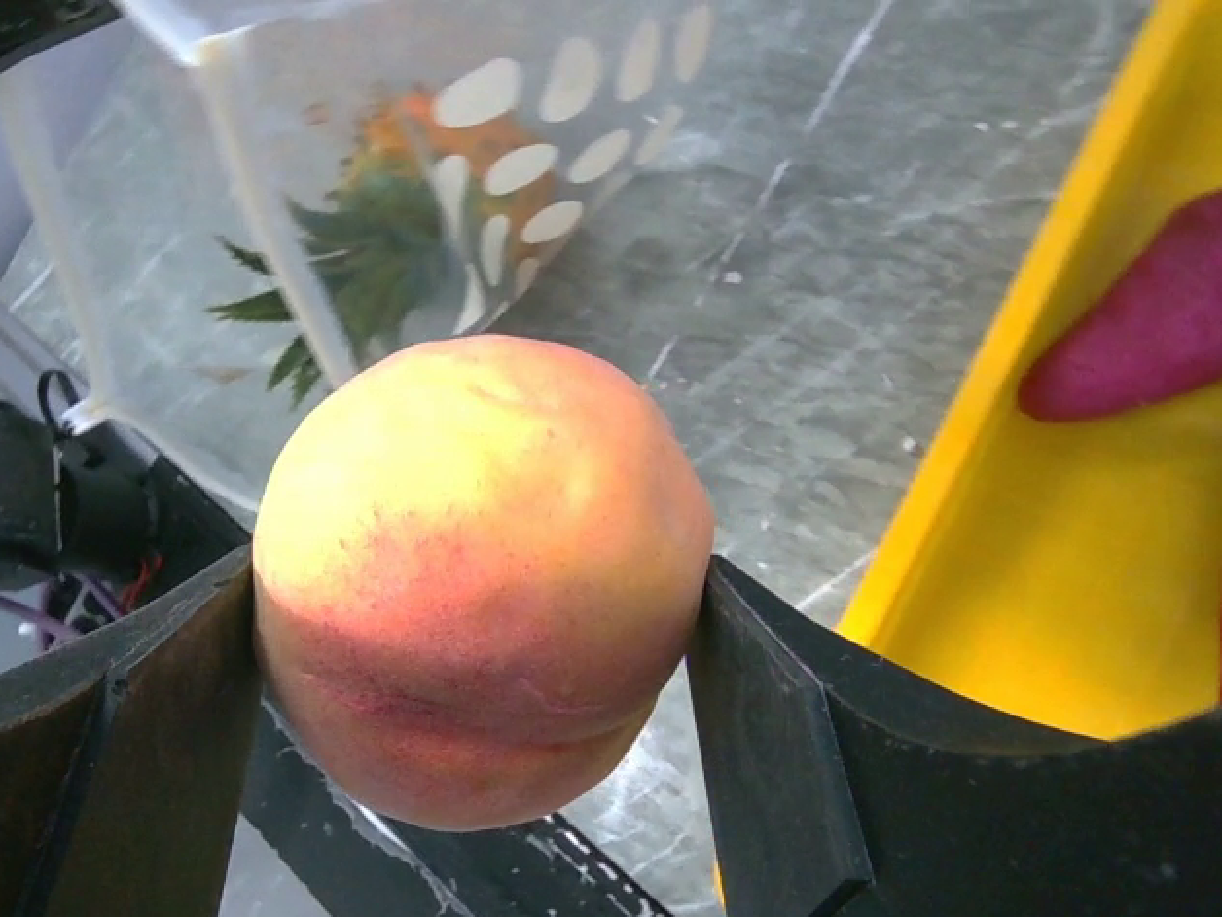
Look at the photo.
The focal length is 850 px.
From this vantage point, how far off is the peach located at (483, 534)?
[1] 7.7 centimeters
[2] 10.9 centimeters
[2] 10.9 centimeters
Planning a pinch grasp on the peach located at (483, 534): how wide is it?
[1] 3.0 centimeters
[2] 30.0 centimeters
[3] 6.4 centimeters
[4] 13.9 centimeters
[3] 6.4 centimeters
